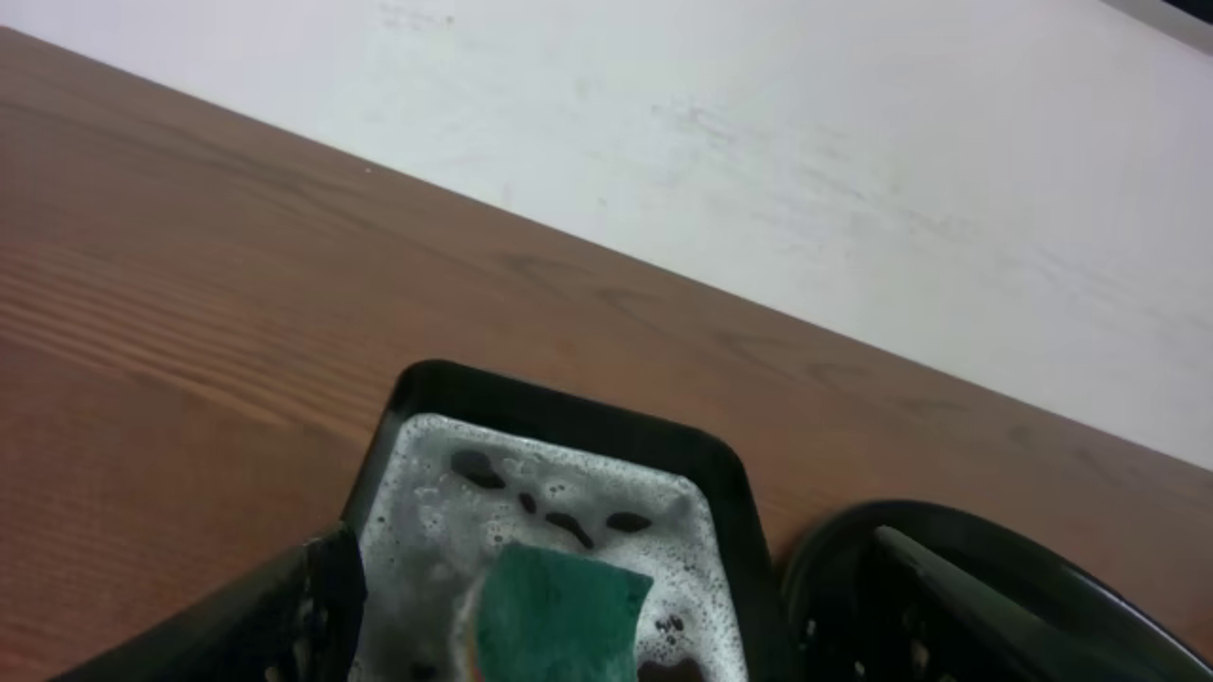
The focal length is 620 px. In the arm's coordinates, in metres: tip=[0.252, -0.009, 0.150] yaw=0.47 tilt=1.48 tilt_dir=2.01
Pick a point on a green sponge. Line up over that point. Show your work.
Green sponge: pixel (558, 612)
Spot straight below the gripper: below the image
Gap right in the image ≈ 0.030 m
Gap up in the image ≈ 0.081 m
Image right, in the arm's axes = (cos(yaw), sin(yaw)) = (cos(0.47), sin(0.47)) = (0.892, 0.453)
Image up, in the arm's axes = (-sin(yaw), cos(yaw)) = (-0.453, 0.892)
Move = gap right × image right + gap up × image up = 0.030 × (0.892, 0.453) + 0.081 × (-0.453, 0.892) = (-0.010, 0.086) m
Target = tip + move = (0.252, -0.009) + (-0.010, 0.086) = (0.242, 0.077) m
Distance to move = √((-0.010)² + 0.086²) = 0.087 m
Lined up before moving (within 0.02 m)? 0.087 ≥ 0.02, so no
